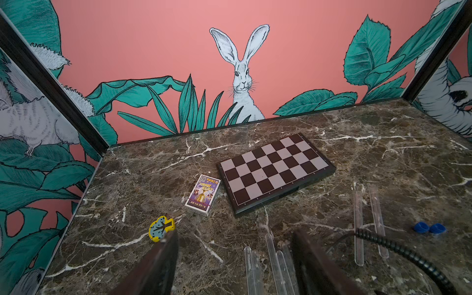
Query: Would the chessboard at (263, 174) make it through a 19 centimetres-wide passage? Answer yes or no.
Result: Yes
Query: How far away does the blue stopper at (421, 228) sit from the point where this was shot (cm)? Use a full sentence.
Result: In this image, the depth of the blue stopper at (421, 228) is roughly 32.6 centimetres.
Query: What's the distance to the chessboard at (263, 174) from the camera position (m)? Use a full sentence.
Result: In camera coordinates, the chessboard at (263, 174) has a depth of 0.424 metres.
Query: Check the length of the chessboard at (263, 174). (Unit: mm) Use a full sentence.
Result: The maximum extent of the chessboard at (263, 174) is roughly 278 millimetres.
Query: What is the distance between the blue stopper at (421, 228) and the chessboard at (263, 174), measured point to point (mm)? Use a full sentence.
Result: The distance separating the blue stopper at (421, 228) and the chessboard at (263, 174) is roughly 322 millimetres.
